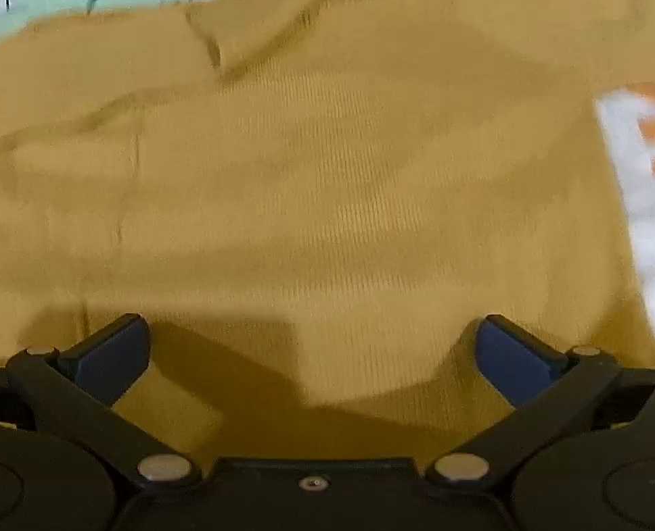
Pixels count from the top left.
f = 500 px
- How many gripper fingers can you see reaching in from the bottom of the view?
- There are two gripper fingers.
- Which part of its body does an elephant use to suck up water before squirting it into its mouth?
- An elephant uses its trunk.
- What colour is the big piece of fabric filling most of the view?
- The fabric is mustard yellow.
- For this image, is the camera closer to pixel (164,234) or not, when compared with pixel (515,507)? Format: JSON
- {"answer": false}
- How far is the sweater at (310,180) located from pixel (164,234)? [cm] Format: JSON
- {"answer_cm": 5.6}
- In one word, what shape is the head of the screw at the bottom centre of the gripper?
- Round
